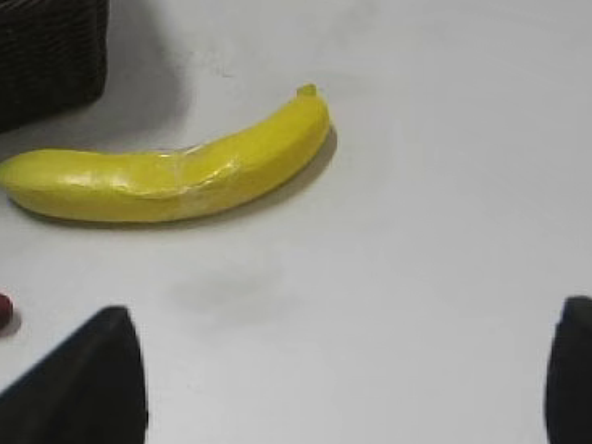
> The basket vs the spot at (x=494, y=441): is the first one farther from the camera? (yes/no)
yes
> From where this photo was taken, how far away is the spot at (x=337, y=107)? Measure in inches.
19.2 inches
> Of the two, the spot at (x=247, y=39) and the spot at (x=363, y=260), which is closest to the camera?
the spot at (x=363, y=260)
